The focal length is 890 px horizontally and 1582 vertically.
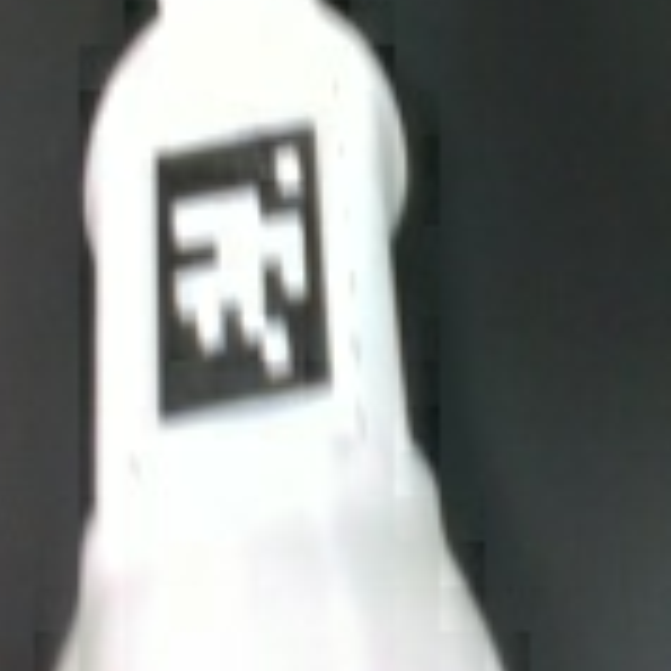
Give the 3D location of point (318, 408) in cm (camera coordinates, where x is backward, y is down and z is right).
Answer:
(-10.3, 0.5, -0.2)

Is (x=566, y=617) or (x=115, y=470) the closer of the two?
(x=115, y=470)

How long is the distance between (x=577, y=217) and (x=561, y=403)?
0.02m

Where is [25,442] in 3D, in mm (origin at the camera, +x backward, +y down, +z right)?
(-145, 10, -50)

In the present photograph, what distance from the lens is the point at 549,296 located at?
14.8 centimetres

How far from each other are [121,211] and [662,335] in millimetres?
89

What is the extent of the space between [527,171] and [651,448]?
0.107ft

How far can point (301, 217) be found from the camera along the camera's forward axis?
0.11m

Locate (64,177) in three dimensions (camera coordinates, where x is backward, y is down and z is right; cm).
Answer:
(-15.2, -1.5, -4.6)

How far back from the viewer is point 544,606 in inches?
5.51

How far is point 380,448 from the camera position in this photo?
10.3 cm

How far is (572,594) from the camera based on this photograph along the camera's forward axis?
0.14 m

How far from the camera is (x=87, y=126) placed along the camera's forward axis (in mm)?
153

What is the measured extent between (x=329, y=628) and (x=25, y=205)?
0.272ft

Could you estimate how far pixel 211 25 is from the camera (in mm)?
116

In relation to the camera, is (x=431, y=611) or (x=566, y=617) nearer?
(x=431, y=611)

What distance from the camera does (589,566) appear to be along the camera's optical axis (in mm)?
141

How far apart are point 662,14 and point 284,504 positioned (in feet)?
0.31

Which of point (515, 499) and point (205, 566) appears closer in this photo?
point (205, 566)

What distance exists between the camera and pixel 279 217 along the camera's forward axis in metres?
0.11
